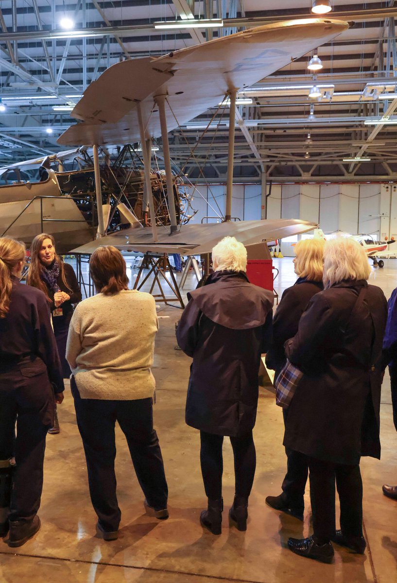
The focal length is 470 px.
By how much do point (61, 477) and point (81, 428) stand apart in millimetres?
975

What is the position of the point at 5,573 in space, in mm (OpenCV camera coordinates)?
(-961, 1399, 2318)

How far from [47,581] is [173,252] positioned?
3871mm

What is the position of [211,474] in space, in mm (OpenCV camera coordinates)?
(74, 1026, 2617)

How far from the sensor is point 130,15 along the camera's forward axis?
36.7 ft

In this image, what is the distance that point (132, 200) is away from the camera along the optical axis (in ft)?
31.2

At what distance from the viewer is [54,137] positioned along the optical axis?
22438 millimetres

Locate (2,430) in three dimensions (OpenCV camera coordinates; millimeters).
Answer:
(-1066, 758, 2539)

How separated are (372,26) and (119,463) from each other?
12304mm

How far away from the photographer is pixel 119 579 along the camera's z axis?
2.27 metres

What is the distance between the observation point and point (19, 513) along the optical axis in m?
2.58

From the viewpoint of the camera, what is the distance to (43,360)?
8.43ft

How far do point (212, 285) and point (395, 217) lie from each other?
92.9 feet

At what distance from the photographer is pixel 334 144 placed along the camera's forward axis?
22188mm

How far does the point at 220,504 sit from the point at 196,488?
0.49m

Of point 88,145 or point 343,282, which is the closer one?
point 343,282

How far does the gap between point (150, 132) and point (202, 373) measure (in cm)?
658

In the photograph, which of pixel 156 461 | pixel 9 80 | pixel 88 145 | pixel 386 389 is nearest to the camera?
pixel 156 461

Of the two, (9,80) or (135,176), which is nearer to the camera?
(135,176)

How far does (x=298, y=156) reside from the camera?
90.0 ft

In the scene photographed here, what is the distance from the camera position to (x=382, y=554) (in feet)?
8.13

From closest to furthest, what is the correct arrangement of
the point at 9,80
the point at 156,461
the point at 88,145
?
the point at 156,461 → the point at 88,145 → the point at 9,80

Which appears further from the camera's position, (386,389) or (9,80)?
(9,80)
